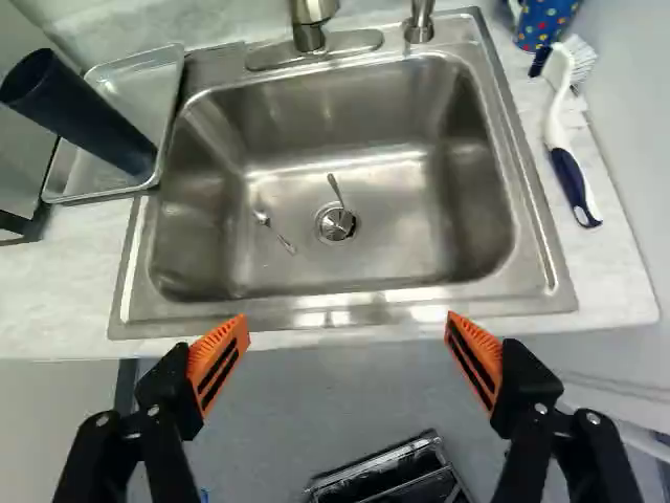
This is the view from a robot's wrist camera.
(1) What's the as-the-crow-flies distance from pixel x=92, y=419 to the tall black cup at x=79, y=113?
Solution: 15.0 inches
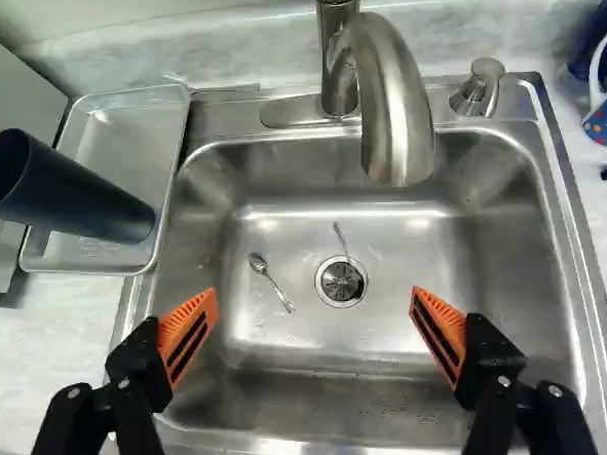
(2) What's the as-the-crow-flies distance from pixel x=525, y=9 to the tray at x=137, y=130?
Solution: 24.5 inches
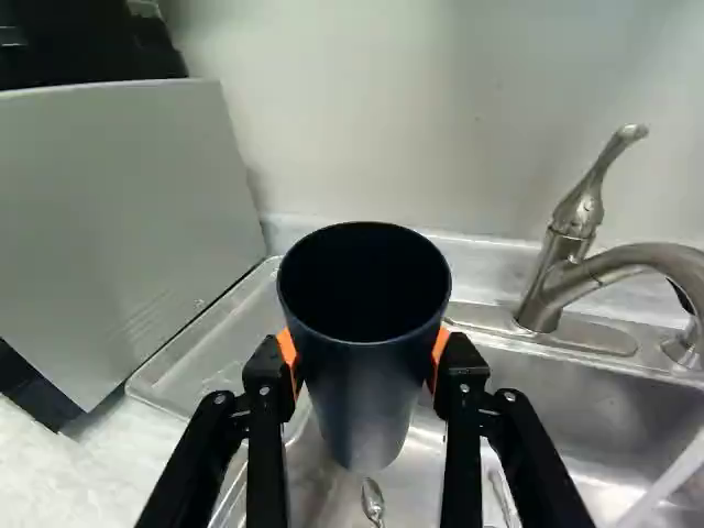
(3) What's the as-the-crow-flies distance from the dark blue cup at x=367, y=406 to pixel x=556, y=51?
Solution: 17.1 inches
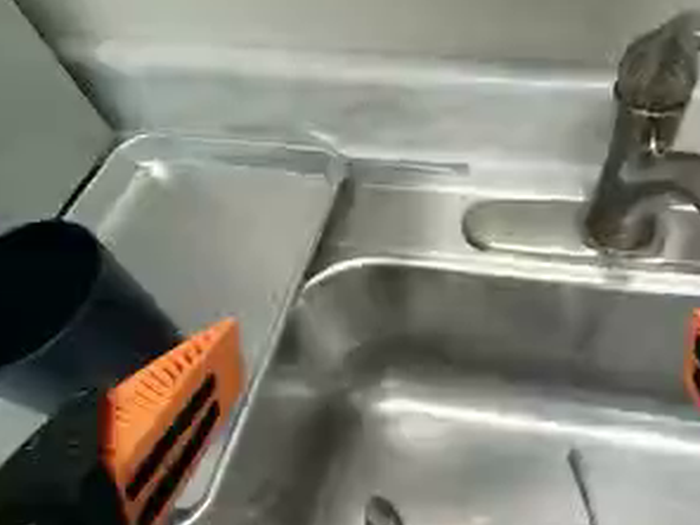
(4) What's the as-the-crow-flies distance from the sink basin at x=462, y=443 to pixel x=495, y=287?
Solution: 7.6 inches
